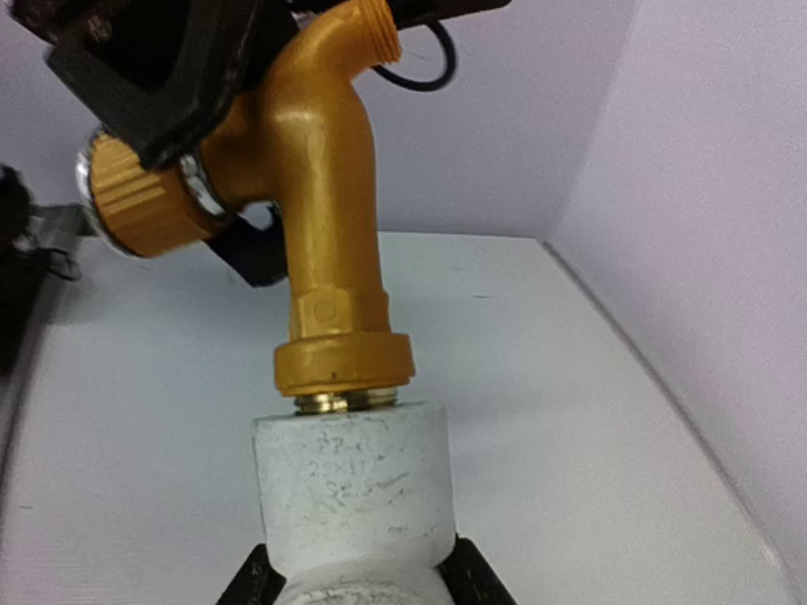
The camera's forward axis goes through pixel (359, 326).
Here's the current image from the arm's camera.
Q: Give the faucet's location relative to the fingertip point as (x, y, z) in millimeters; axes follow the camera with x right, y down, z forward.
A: (-9, -75, -6)
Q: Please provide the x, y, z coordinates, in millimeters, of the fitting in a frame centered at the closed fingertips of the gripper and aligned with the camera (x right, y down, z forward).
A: (-3, -23, -19)
